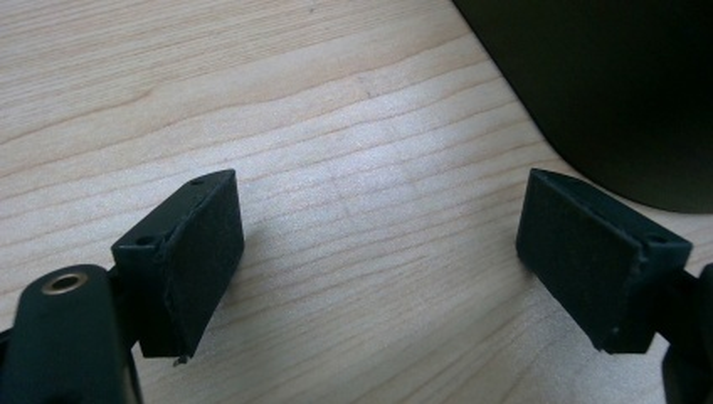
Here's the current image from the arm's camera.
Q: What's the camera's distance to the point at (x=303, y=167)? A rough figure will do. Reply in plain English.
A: The point at (x=303, y=167) has a depth from the camera of 4 in.
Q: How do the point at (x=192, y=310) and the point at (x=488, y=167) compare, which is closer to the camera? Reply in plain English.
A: Of the point at (x=488, y=167) and the point at (x=192, y=310), the one nearer the lens is the point at (x=192, y=310).
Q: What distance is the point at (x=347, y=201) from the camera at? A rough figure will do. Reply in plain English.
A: The z-distance from the camera to the point at (x=347, y=201) is 4 in.
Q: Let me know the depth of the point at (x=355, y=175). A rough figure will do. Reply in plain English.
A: The z-distance from the camera to the point at (x=355, y=175) is 4 in.
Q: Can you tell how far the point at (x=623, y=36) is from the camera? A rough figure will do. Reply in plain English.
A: Along the camera's viewing axis, the point at (x=623, y=36) is 3 in out.
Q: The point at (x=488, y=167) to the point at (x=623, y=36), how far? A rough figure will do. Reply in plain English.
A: The vector from the point at (x=488, y=167) to the point at (x=623, y=36) has a length of 2 in.
